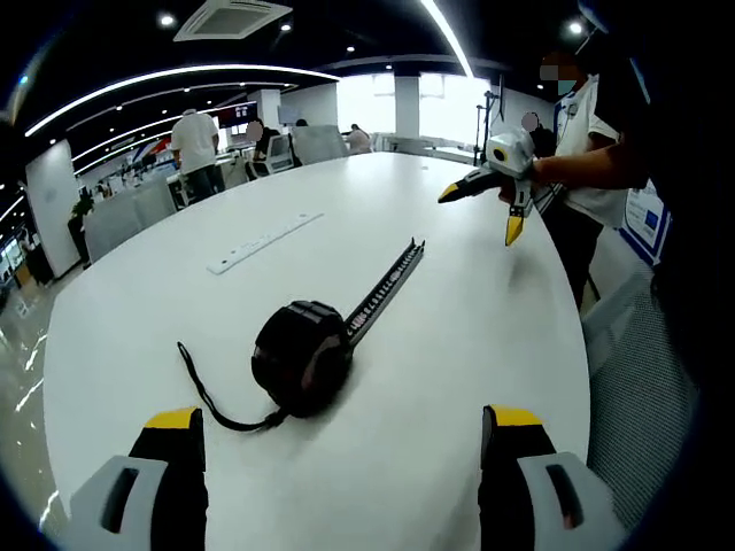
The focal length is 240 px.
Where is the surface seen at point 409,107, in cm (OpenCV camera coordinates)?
(136.4, -445.9, 460.4)

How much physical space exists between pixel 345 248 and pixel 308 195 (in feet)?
1.199

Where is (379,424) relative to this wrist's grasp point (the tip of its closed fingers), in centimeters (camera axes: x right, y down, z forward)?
(1.9, 5.6, 6.9)

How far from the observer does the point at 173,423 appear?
70mm

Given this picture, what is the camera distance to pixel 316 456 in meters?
0.161

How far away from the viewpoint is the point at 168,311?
295 millimetres

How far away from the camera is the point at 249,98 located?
495.7 centimetres

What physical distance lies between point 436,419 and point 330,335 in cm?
12.1

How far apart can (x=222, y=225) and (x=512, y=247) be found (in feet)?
2.268

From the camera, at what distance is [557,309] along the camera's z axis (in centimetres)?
28.2

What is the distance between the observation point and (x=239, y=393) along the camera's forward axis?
205 mm

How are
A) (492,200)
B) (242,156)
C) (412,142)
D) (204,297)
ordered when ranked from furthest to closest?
(412,142) > (242,156) > (492,200) > (204,297)

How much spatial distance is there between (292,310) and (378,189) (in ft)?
2.158

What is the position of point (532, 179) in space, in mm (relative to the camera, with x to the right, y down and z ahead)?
(302, -186, 298)

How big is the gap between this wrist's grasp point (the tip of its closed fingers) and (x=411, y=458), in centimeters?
9.8

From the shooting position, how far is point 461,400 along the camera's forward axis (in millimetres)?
196

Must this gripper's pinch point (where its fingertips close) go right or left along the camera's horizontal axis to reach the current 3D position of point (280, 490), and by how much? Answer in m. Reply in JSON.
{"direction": "left", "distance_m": 0.060}

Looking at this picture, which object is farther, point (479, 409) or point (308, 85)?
point (308, 85)

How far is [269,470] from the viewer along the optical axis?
14.8 cm

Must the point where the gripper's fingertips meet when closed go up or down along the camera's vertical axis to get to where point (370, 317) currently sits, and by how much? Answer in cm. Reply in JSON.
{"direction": "up", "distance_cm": 2.7}

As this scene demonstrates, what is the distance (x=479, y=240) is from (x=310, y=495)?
0.506 meters

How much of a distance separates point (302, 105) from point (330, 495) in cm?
798.9

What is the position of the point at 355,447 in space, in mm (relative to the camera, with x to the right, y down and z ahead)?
(1, 128, 168)

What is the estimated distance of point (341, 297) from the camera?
0.317 m

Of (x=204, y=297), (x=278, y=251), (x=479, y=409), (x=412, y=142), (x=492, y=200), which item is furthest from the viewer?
(x=412, y=142)

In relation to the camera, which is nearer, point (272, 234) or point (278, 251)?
point (278, 251)
